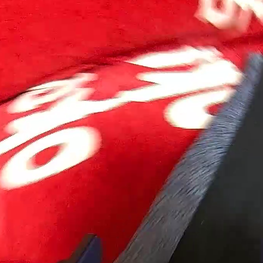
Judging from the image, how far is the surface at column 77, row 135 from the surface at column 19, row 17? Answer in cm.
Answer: 17.6 centimeters
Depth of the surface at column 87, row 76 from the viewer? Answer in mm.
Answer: 327 millimeters
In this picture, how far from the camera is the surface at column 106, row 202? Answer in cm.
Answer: 18.3 centimeters
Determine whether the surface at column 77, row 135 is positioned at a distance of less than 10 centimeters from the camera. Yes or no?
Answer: no
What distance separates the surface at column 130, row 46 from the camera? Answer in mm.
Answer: 314 millimeters
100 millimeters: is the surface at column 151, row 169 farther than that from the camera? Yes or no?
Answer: yes
